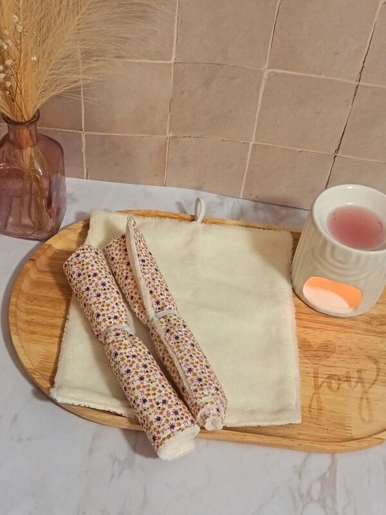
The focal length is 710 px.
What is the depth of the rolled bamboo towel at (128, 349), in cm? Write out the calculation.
Edge pixels: (73, 251), (185, 454)
True size ≈ 23.0 cm
Size in pixels = √((185 − 73)² + (454 − 251)²) = 232 px
Depth = focal length × true size ÷ size in pixels = 710 × 23.0 ÷ 232 = 70.4 cm
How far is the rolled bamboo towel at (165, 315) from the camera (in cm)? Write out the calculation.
Edge pixels: (117, 236), (220, 429)
True size ≈ 22.4 cm
Size in pixels = √((220 − 117)² + (429 − 236)²) = 219 px
Depth = focal length × true size ÷ size in pixels = 710 × 22.4 ÷ 219 = 72.6 cm
